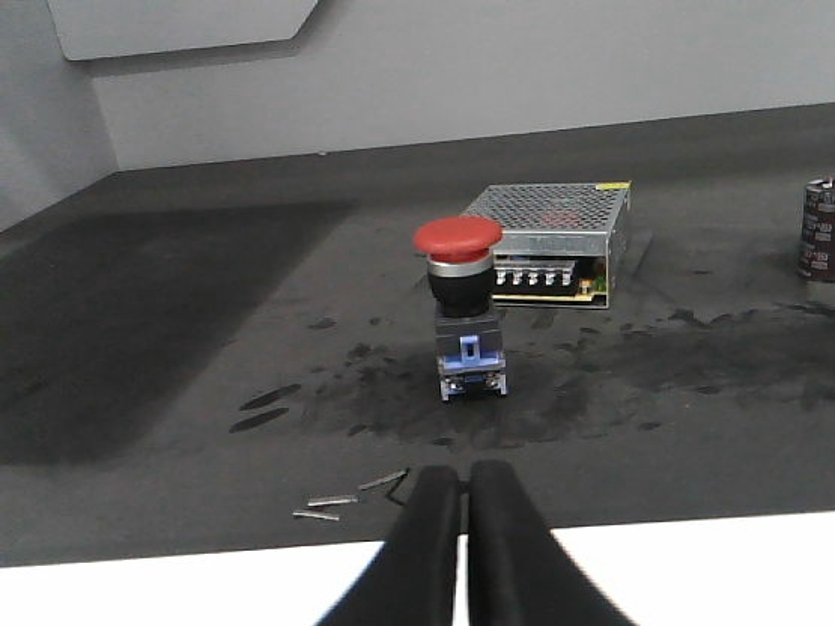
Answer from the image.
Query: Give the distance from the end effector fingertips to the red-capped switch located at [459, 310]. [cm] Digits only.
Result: 20.4
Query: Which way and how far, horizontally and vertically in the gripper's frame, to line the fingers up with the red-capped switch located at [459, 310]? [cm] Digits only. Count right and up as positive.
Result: 0.1, -3.9
